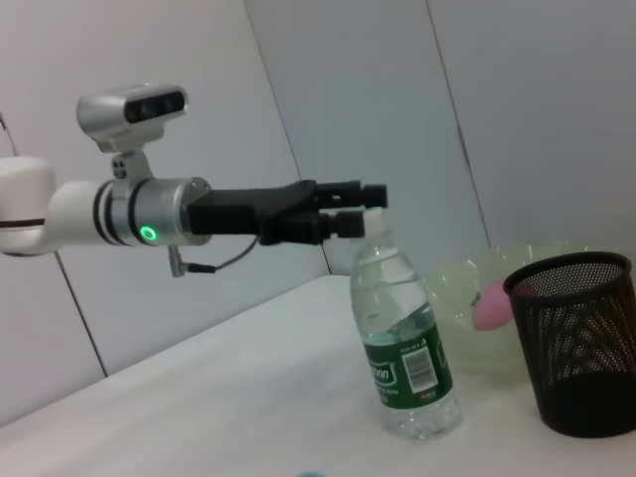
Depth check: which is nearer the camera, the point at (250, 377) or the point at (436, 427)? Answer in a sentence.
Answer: Looking at the point at (250, 377) and the point at (436, 427), the camera sits closer to the point at (436, 427).
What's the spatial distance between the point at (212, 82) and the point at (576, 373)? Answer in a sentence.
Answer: The point at (212, 82) and the point at (576, 373) sit about 0.746m from each other.
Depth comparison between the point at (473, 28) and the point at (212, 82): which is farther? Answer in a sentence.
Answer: Comparing how far the point at (473, 28) and the point at (212, 82) are from the camera, the farther is the point at (212, 82).
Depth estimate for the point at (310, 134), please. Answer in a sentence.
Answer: Relative to the camera, the point at (310, 134) sits at a depth of 0.965m.
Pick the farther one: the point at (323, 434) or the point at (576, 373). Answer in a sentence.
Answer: When the point at (323, 434) and the point at (576, 373) are compared by camera distance, the farther is the point at (323, 434).
